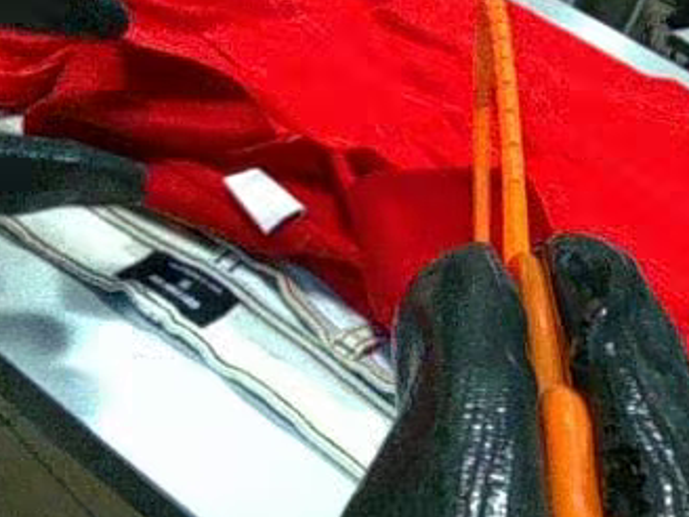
Input: depth of the spot at pixel <164, 244>
Options: 12.8 centimeters | 20.1 centimeters | 31.5 centimeters
Output: 31.5 centimeters
Input: Can you tell me whether the spot at pixel <36, 47> or the spot at pixel <150, 408> is closer to the camera?
Options: the spot at pixel <36, 47> | the spot at pixel <150, 408>
Output: the spot at pixel <150, 408>
Input: Between the spot at pixel <185, 301> and the spot at pixel <568, 76>, what's closest to the camera?
Options: the spot at pixel <568, 76> | the spot at pixel <185, 301>
Output: the spot at pixel <185, 301>
